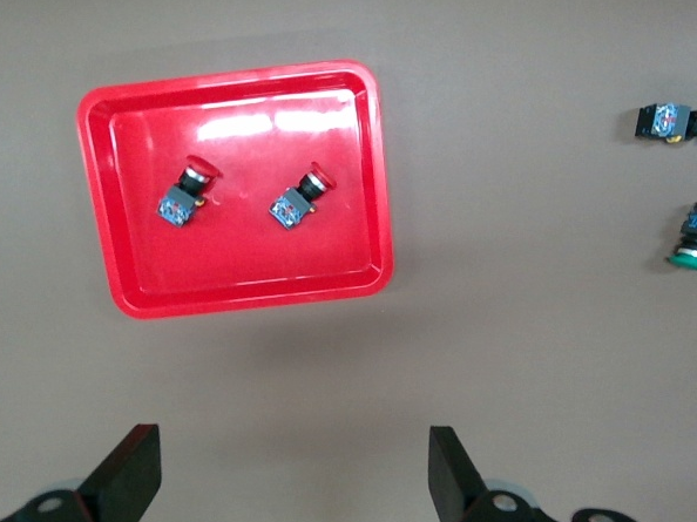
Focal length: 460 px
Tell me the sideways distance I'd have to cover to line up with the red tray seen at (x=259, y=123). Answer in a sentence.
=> The side-to-side move that centers the gripper on the red tray is 6.5 cm to the left.
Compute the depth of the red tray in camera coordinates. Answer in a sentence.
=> The range from the camera to the red tray is 52.1 cm.
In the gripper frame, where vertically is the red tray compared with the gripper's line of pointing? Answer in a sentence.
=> On the wrist cam picture, the red tray is away from where the fingers aim, vertically, by 19.0 cm up.
